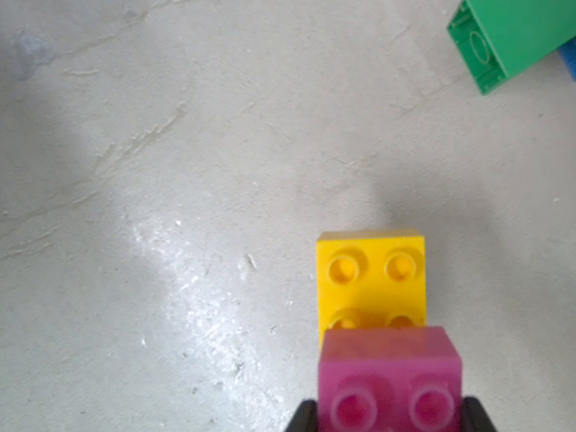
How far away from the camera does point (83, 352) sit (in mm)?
199

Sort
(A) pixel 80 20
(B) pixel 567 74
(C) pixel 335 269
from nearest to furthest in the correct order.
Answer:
(C) pixel 335 269 → (B) pixel 567 74 → (A) pixel 80 20

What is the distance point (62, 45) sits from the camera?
0.621ft

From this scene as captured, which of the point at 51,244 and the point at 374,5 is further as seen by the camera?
the point at 51,244

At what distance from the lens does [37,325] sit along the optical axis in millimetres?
201

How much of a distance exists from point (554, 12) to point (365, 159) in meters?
0.089

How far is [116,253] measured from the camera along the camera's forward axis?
0.193m

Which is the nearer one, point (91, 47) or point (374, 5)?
point (374, 5)

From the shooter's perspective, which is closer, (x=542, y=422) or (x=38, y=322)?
(x=542, y=422)

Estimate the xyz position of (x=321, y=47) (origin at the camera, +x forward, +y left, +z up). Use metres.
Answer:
(0.170, -0.015, 0.066)

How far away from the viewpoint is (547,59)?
0.497 ft

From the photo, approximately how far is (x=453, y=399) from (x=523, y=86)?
0.133 metres

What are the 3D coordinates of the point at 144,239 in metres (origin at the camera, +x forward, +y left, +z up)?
(0.190, 0.056, -0.009)

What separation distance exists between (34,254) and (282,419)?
0.399 ft

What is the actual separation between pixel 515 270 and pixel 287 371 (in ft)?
0.357

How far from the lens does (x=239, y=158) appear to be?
0.180m

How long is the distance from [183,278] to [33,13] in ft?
0.380

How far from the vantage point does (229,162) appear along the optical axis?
181mm

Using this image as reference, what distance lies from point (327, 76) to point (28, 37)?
120 mm

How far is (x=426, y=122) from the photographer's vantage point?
0.164 m

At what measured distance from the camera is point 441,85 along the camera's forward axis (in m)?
0.161

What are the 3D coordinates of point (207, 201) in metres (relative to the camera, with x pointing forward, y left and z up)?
(0.184, 0.031, 0.006)

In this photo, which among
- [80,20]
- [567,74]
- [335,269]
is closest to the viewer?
[335,269]
